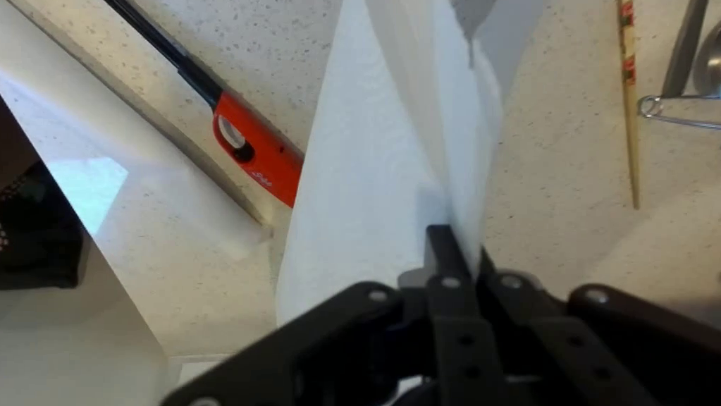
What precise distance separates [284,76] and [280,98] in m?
0.021

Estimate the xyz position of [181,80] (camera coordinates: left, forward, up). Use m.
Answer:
(0.141, 0.406, 0.097)

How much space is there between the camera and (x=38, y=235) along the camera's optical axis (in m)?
0.794

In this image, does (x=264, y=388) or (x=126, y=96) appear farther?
(x=126, y=96)

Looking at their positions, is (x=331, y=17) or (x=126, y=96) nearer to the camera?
(x=331, y=17)

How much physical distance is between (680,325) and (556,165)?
0.377 metres

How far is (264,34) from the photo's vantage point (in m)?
0.381

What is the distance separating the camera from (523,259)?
1.818 ft

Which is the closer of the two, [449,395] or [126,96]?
[449,395]

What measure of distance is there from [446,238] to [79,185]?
1.435ft

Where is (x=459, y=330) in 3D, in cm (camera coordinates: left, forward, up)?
(-1.9, 9.9, -2.4)

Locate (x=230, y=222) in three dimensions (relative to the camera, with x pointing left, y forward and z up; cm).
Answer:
(12.3, 48.7, -1.8)

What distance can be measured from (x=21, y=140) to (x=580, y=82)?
640mm

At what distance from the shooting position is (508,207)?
0.502m

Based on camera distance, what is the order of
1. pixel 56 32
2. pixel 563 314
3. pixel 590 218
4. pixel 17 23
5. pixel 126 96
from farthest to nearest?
pixel 590 218
pixel 126 96
pixel 56 32
pixel 17 23
pixel 563 314

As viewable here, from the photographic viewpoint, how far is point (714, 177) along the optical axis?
47.7 centimetres

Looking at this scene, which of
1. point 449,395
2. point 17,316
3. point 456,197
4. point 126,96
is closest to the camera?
point 449,395

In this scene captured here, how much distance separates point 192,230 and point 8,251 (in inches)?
17.73

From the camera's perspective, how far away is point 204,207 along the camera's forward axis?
18.42 inches

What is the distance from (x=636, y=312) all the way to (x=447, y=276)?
42mm

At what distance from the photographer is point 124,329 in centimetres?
75.4

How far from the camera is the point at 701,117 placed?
430 millimetres

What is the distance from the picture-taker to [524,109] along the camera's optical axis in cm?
42.6
